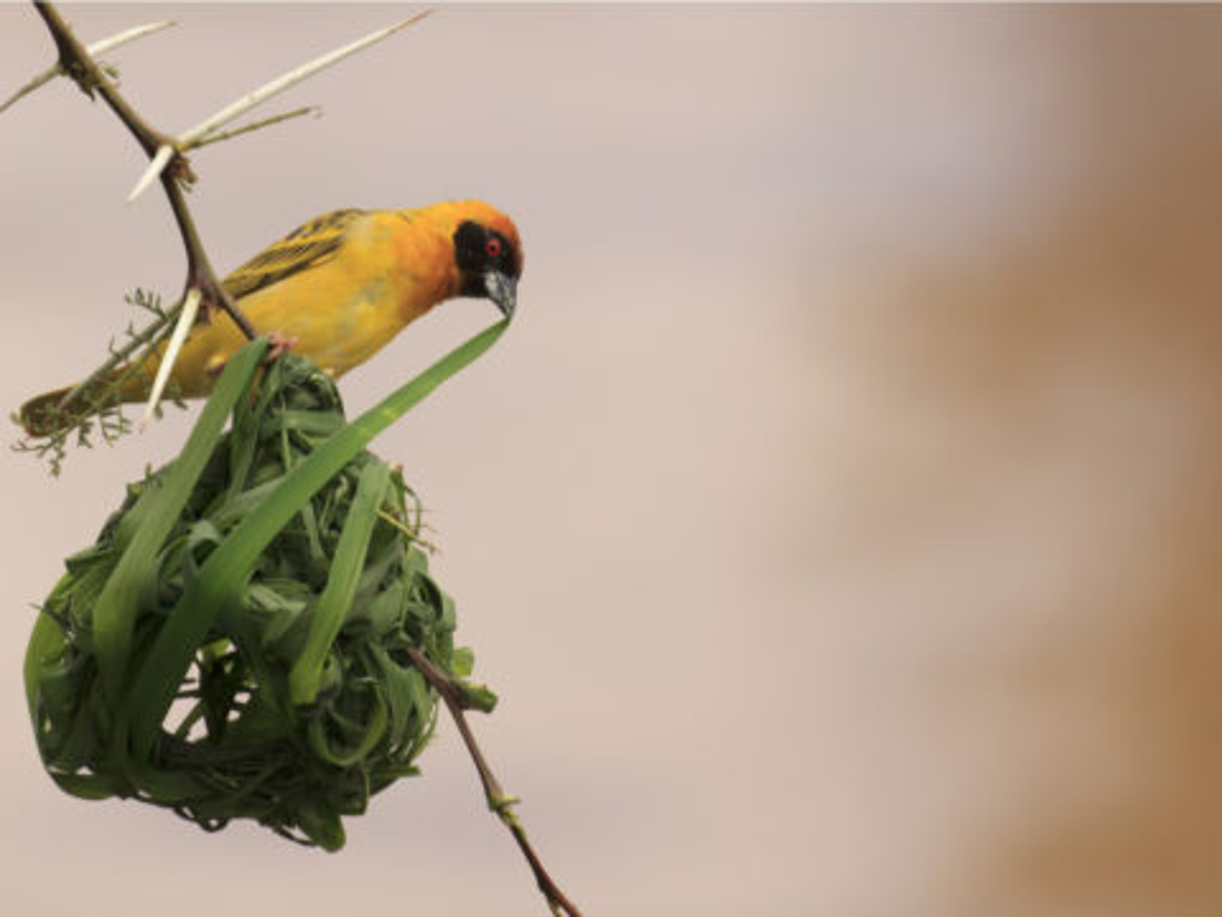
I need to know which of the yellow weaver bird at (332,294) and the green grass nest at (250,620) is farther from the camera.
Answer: Looking at the yellow weaver bird at (332,294) and the green grass nest at (250,620), the one further back is the yellow weaver bird.
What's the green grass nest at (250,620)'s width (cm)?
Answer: Side to side, the width of the green grass nest at (250,620) is about 13.2cm.
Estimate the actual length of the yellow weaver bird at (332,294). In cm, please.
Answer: A ruler laid along the yellow weaver bird at (332,294) would read about 13.9cm.
